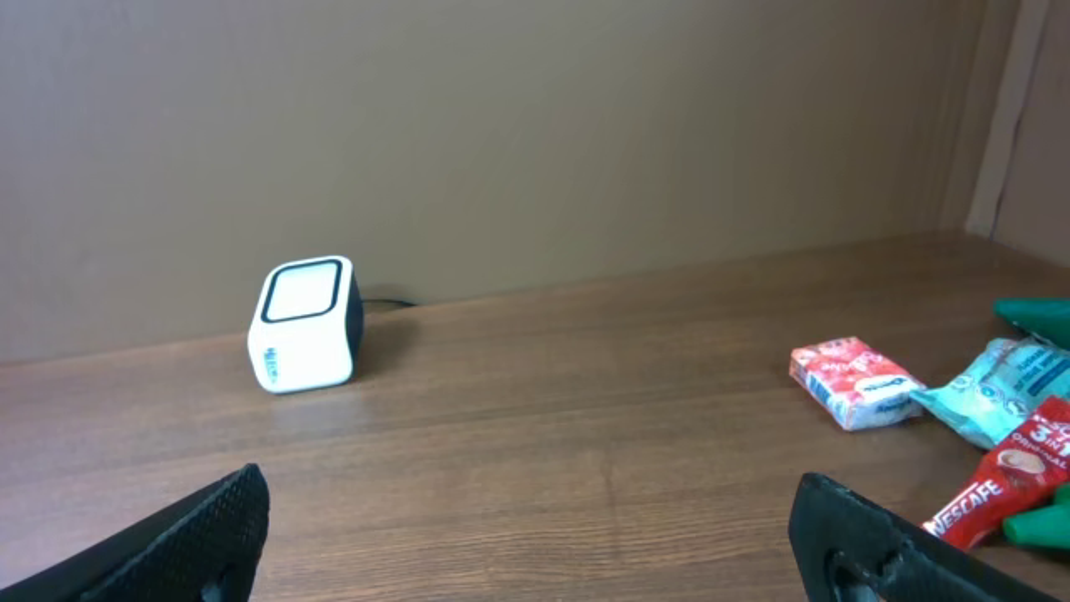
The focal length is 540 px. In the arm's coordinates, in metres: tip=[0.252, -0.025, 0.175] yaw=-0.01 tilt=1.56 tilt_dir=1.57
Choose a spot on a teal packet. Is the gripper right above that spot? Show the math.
Teal packet: at (990, 393)
Where the gripper would land: below the image
Error right in the image ≈ 0.254 m
Error up in the image ≈ 0.195 m
Image right, in the arm's axes = (cos(yaw), sin(yaw)) = (cos(-0.01), sin(-0.01)) = (1.000, -0.010)
Image up, in the arm's axes = (-sin(yaw), cos(yaw)) = (0.010, 1.000)
Move = error right × image right + error up × image up = 0.254 × (1.000, -0.010) + 0.195 × (0.010, 1.000) = (0.256, 0.192) m
Target = tip + move = (0.252, -0.025) + (0.256, 0.192) = (0.508, 0.167) m
Length of the move = √(0.256² + 0.192²) = 0.320 m
Lined up (within 0.02 m)? 0.320 ≥ 0.02, so no
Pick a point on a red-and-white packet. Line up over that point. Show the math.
Red-and-white packet: at (856, 383)
Where the gripper would land: below the image
Error right in the image ≈ 0.201 m
Error up in the image ≈ 0.237 m
Image right, in the arm's axes = (cos(yaw), sin(yaw)) = (cos(-0.01), sin(-0.01)) = (1.000, -0.010)
Image up, in the arm's axes = (-sin(yaw), cos(yaw)) = (0.010, 1.000)
Move = error right × image right + error up × image up = 0.201 × (1.000, -0.010) + 0.237 × (0.010, 1.000) = (0.203, 0.235) m
Target = tip + move = (0.252, -0.025) + (0.203, 0.235) = (0.455, 0.210) m
Length of the move = √(0.203² + 0.235²) = 0.311 m
Lined up before the move (within 0.02 m)? 0.311 ≥ 0.02, so no
